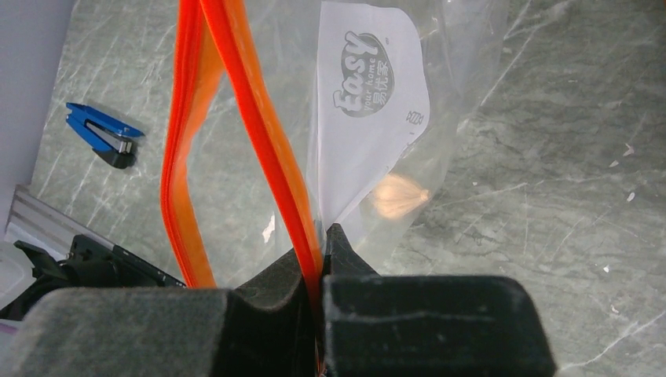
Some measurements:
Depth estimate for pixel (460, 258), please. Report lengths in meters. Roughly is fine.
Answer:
0.35 meters
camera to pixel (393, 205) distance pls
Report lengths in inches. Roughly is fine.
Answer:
15 inches
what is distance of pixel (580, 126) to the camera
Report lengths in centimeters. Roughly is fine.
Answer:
31 centimeters
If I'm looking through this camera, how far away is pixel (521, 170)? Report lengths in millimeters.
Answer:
328 millimeters
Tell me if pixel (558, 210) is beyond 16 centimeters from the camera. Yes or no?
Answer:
yes
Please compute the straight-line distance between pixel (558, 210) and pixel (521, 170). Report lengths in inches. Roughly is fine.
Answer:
2 inches
